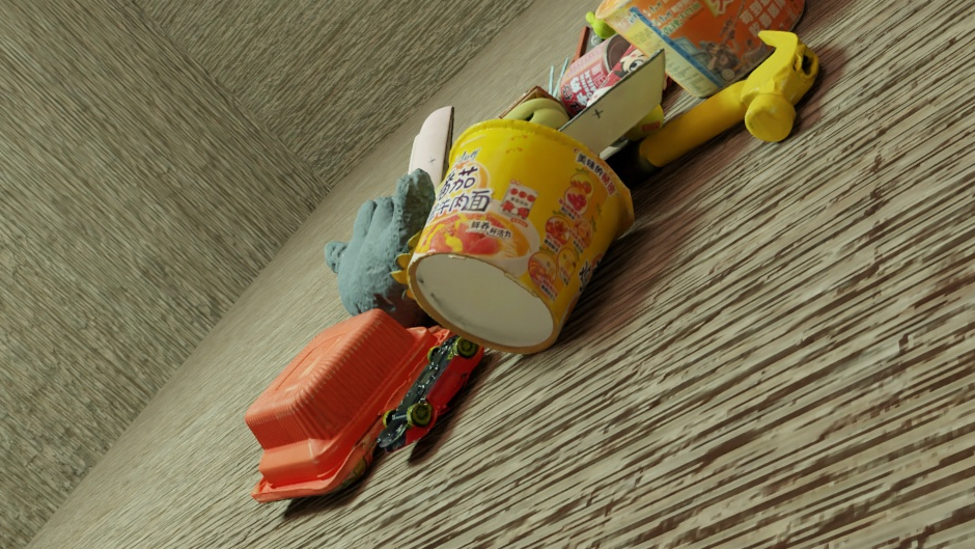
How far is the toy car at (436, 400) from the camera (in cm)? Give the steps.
Edges: (466, 339), (387, 452)
True size ≈ 10.0 cm
Size in pixels = √((466 − 387)² + (452 − 339)²) = 138 px
Focal length ≈ 950 px
Distance from the camera = focal length × true size ÷ size in pixels = 950 × 10.0 ÷ 138 = 68.8 cm
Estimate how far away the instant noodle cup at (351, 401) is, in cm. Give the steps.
Edges: (383, 310), (262, 502)
True size ≈ 19.2 cm
Size in pixels = √((383 − 262)² + (502 − 310)²) = 227 px
Distance from the camera = focal length × true size ÷ size in pixels = 950 × 19.2 ÷ 227 = 80.4 cm
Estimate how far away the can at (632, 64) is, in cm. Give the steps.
Edges: (670, 80), (612, 145)
True size ≈ 8.2 cm
Size in pixels = √((670 − 612)² + (145 − 80)²) = 87 px
Distance from the camera = focal length × true size ÷ size in pixels = 950 × 8.2 ÷ 87 = 89.5 cm
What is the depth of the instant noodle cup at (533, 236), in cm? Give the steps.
Edges: (573, 138), (449, 329)
True size ≈ 15.6 cm
Size in pixels = √((573 − 449)² + (329 − 138)²) = 228 px
Distance from the camera = focal length × true size ÷ size in pixels = 950 × 15.6 ÷ 228 = 65.0 cm
